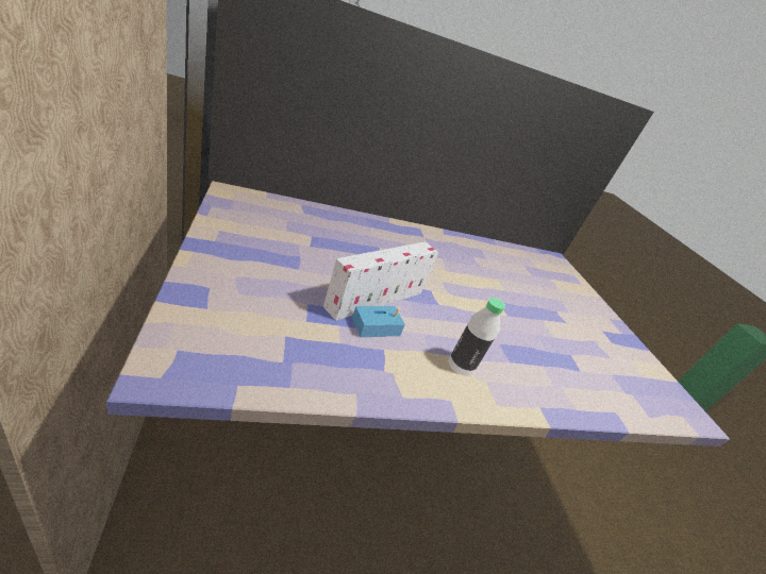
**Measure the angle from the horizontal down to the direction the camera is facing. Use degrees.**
33°

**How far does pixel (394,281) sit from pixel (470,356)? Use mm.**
218 millimeters

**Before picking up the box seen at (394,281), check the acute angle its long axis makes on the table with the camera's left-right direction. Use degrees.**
41°

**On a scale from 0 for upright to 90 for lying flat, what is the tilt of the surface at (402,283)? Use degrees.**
0°

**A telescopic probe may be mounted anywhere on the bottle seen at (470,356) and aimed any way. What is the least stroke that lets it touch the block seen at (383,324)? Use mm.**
103 millimeters

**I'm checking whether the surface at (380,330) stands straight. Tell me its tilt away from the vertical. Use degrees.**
2°

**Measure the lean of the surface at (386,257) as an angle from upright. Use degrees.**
88°

